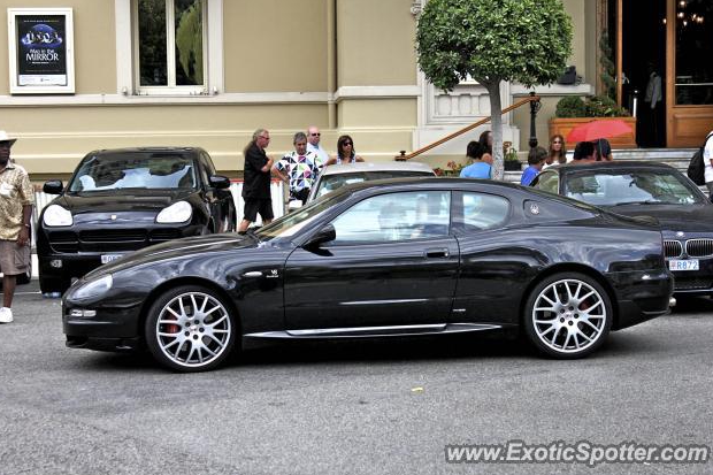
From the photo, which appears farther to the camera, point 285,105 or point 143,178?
point 285,105

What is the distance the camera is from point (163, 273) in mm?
7807

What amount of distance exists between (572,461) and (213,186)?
27.1ft

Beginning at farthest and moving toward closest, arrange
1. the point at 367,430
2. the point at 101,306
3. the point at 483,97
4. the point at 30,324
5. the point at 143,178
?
the point at 483,97 > the point at 143,178 > the point at 30,324 > the point at 101,306 > the point at 367,430

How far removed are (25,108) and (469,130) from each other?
8.05m

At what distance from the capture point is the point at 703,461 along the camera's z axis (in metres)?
5.66

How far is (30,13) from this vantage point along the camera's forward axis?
1983 cm

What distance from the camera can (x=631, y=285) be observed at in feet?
26.7

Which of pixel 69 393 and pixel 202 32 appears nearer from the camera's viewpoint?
pixel 69 393

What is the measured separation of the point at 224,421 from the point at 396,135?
42.3ft

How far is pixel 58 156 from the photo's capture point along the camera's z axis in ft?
64.6

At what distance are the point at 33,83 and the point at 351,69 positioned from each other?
5842mm

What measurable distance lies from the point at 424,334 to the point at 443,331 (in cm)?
14

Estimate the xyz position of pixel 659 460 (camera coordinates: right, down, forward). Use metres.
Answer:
(1.57, 1.15, 5.67)

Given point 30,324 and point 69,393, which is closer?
point 69,393

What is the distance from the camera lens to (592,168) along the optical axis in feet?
38.5

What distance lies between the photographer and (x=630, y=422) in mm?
6359

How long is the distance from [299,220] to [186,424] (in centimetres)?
232

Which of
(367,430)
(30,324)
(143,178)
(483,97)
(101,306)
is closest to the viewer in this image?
(367,430)

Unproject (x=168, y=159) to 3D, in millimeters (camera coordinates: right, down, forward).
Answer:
(-2312, -962, 13483)

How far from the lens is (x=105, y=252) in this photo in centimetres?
1161

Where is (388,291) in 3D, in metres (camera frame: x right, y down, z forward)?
(0.23, 0.39, 7.89)

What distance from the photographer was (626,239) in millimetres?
8213
